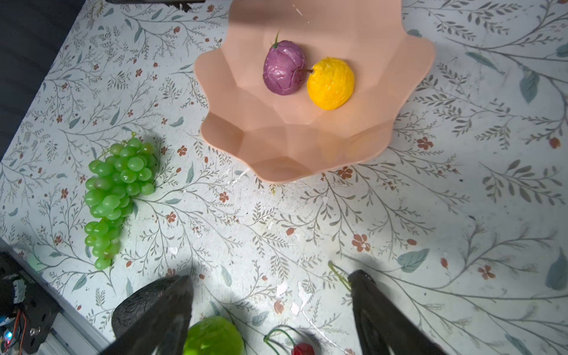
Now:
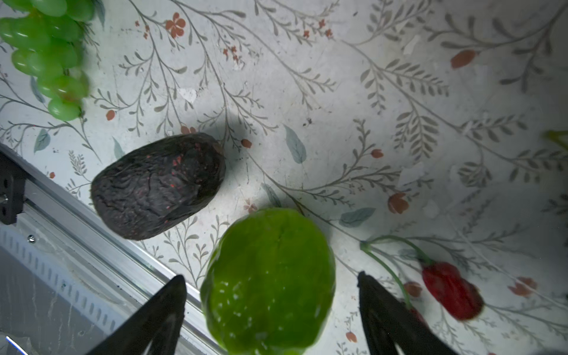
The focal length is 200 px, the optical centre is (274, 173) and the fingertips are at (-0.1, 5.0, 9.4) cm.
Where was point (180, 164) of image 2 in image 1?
[161, 295]
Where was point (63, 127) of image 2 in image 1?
[97, 272]
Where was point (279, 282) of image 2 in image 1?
out of view
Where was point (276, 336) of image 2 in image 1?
out of view
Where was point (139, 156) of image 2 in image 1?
[142, 292]
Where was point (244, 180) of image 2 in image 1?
[200, 299]
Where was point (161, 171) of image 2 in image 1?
[151, 300]
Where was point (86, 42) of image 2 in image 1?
[125, 224]
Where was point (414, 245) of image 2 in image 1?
[288, 335]
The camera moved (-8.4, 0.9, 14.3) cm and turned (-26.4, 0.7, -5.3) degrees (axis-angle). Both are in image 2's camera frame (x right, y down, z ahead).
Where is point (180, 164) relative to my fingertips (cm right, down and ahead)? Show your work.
In image 1: (161, 295)
Lens distortion: small, but non-square pixels can throw off triangulation
Estimated depth: about 10.8 cm
Right of the camera = (x - centre x) * depth / focal length = (180 - 274) * 10.8 / 200 = -5.1 cm
Down from the camera = (y - centre y) * depth / focal length = (164 - 173) * 10.8 / 200 = -0.5 cm
From the fingertips = (right, down, depth) - fingertips = (-5.1, -0.5, 10.8) - (-0.1, 5.0, 9.4) = (-5.0, -5.5, 1.4) cm
Between the fingers? no
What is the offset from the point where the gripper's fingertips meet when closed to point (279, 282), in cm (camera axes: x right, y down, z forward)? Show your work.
In image 1: out of view, so can't triangulate
Estimated depth: about 8.8 cm
Right of the camera: about 0.2 cm
Down from the camera: about 4.5 cm
From the fingertips = (right, down, depth) - fingertips = (0.2, 4.5, 8.8) - (-0.1, 5.0, 9.4) = (0.3, -0.5, -0.6) cm
Between the fingers? yes
